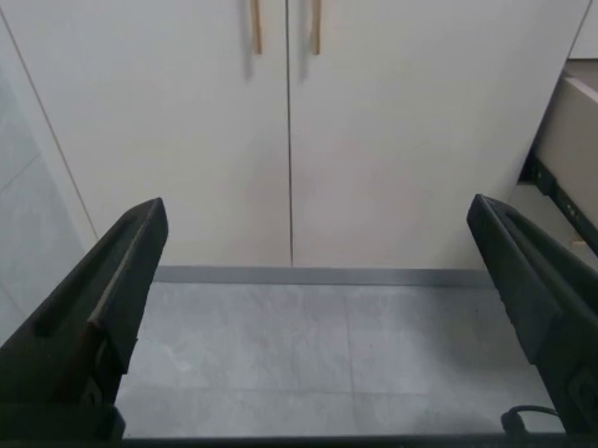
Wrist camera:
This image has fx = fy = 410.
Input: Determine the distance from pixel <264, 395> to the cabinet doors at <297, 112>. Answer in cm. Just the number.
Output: 48.9
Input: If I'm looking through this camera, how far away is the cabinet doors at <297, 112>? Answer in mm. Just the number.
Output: 587
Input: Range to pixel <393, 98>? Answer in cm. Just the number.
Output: 57.3
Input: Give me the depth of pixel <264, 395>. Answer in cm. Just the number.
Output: 72.4
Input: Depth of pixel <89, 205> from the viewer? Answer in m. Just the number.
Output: 0.698
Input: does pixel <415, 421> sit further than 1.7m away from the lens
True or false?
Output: false
